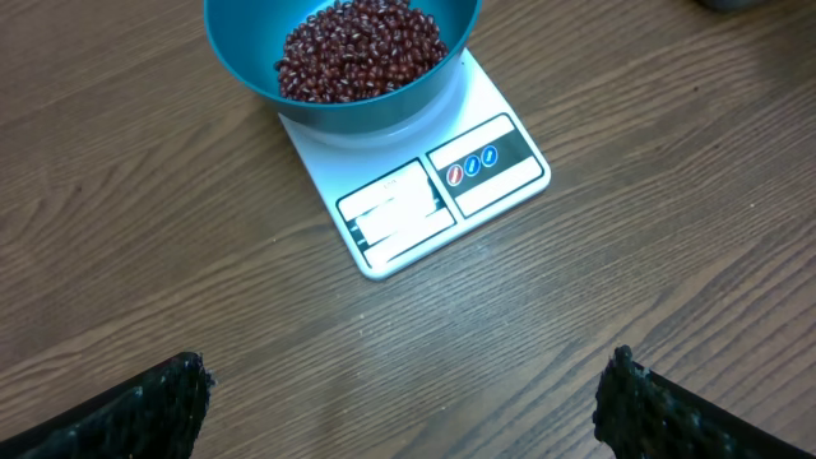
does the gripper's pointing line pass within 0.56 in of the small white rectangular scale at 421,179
no
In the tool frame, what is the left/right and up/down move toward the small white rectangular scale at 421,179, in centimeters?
right: 0.8 cm and down: 2.4 cm
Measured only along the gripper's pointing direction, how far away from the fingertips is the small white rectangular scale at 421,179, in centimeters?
20.8 cm
